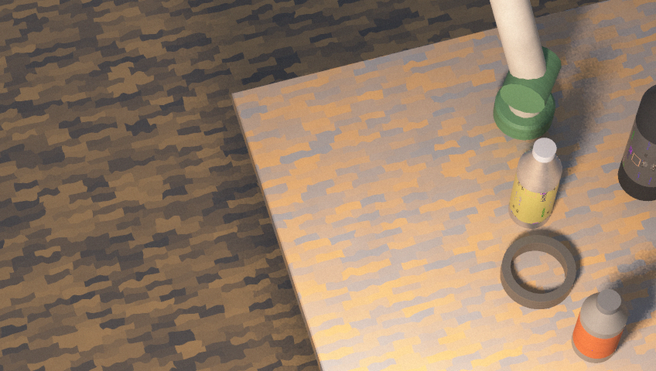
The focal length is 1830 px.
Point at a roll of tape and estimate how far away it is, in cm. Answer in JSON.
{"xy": [545, 247], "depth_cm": 247.4}
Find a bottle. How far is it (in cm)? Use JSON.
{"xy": [599, 326], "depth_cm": 232.5}
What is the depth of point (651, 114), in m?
2.363
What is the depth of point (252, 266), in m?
3.175
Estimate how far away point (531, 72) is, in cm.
245.6
